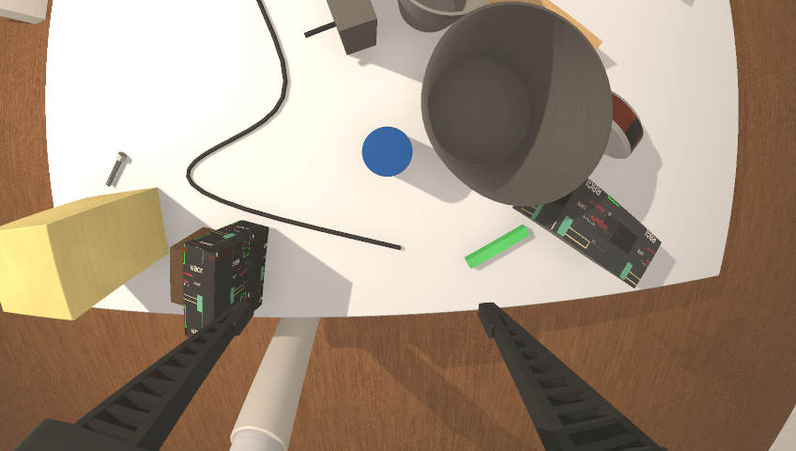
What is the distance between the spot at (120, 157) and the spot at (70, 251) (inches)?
7 in.
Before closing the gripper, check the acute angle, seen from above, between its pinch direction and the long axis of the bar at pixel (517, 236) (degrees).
29 degrees.
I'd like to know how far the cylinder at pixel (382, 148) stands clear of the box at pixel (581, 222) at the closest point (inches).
5 in.
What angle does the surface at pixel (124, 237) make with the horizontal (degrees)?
90 degrees.
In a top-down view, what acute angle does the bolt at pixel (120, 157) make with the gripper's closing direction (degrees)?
49 degrees.
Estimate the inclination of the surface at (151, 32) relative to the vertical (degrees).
90 degrees.
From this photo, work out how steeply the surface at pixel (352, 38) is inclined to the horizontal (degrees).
90 degrees.
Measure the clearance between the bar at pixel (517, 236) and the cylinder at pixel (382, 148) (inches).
5 in.
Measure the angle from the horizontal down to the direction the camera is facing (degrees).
75 degrees.
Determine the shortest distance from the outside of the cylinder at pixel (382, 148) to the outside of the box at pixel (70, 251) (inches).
10 in.
